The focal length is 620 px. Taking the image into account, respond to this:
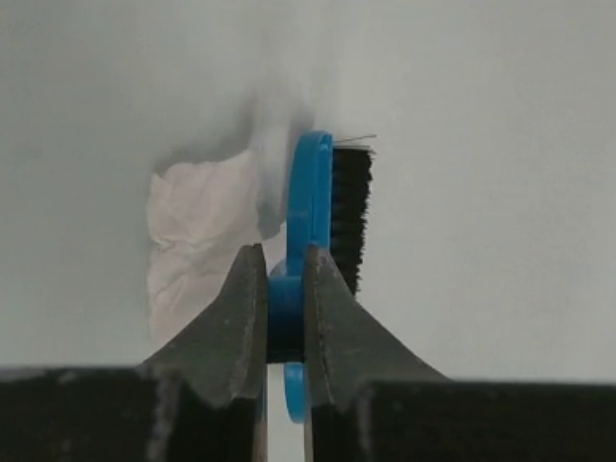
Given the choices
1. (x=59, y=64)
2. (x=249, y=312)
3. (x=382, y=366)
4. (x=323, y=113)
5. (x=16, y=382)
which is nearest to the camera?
(x=16, y=382)

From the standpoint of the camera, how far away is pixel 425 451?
3.4 centimetres

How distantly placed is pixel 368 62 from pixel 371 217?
0.219 ft

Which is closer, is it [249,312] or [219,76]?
[249,312]

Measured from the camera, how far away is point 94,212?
24.6cm

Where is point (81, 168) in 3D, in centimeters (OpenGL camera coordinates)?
(-9.0, 2.5, -24.3)

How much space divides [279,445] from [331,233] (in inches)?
6.97

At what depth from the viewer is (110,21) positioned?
0.238 m

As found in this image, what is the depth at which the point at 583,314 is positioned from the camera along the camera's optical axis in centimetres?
30.3

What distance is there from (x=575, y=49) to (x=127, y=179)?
0.211 meters

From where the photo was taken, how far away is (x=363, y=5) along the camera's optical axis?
261 mm

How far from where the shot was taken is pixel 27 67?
233 millimetres

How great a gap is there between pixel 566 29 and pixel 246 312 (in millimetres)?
248

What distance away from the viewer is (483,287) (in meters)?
0.289

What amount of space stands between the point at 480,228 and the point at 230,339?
214mm

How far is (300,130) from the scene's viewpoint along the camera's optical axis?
0.856 ft

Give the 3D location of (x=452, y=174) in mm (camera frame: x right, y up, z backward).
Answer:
(64, 26, -279)

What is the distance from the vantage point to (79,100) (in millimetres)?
239

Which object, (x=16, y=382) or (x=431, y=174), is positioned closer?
(x=16, y=382)

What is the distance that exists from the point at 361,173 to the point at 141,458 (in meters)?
0.235

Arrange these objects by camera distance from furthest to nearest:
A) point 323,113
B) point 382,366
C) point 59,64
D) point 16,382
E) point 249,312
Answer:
point 323,113 → point 59,64 → point 249,312 → point 382,366 → point 16,382

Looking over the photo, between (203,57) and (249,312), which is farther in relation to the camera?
(203,57)

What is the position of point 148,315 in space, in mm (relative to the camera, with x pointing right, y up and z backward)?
(-66, -34, -256)
